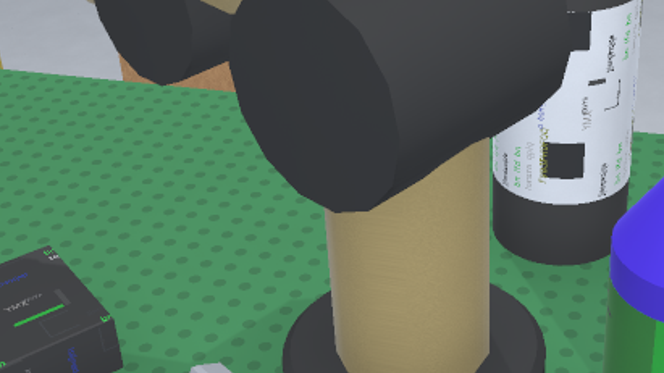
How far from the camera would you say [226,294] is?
0.605m

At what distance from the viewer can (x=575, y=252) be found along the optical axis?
60.0cm

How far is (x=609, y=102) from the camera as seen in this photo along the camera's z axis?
1.823ft

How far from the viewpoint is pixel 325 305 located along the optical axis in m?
0.533

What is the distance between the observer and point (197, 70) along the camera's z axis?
0.585 meters

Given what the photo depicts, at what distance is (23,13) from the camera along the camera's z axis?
2.831 m

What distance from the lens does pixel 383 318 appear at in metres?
0.460

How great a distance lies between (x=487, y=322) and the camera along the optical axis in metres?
0.484
